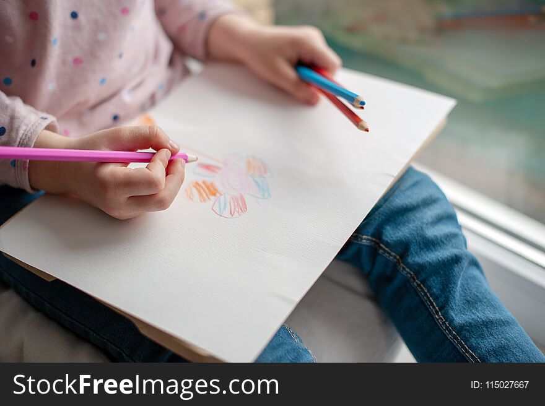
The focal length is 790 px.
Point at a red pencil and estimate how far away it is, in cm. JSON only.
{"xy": [347, 111], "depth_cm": 57.8}
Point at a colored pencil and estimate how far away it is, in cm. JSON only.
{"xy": [328, 85], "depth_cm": 60.8}
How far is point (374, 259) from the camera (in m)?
0.601
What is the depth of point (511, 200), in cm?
74.9
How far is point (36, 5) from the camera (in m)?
0.586
